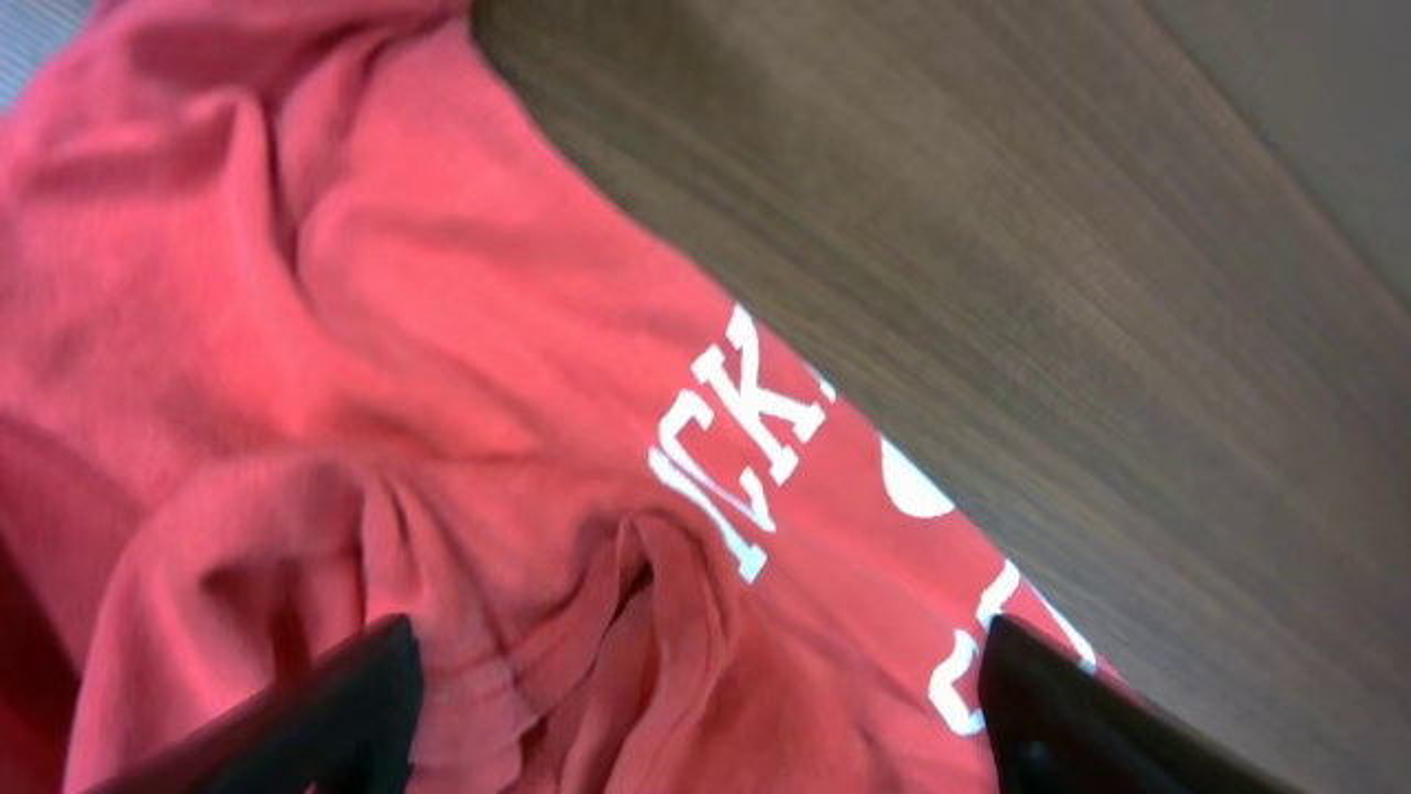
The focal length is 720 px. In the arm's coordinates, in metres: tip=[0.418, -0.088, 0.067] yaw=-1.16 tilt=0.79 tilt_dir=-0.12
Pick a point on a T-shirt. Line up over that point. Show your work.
T-shirt: at (389, 395)
Spot straight below the gripper: (555, 607)
Offset right in the picture ≈ -0.037 m
Offset up in the picture ≈ 0.046 m
Picture right, in the arm's axes = (cos(yaw), sin(yaw)) = (cos(-1.16), sin(-1.16)) = (0.399, -0.917)
Picture up, in the arm's axes = (-sin(yaw), cos(yaw)) = (0.917, 0.399)
Move = offset right * picture right + offset up * picture up = -0.037 * (0.399, -0.917) + 0.046 * (0.917, 0.399) = (0.027, 0.052) m
New position = tip + move = (0.418, -0.088) + (0.027, 0.052) = (0.445, -0.036) m
Distance to move = sqrt(0.027^2 + 0.052^2) = 0.059 m
Lined up before the move (within 0.02 m)? 0.059 >= 0.02, so no
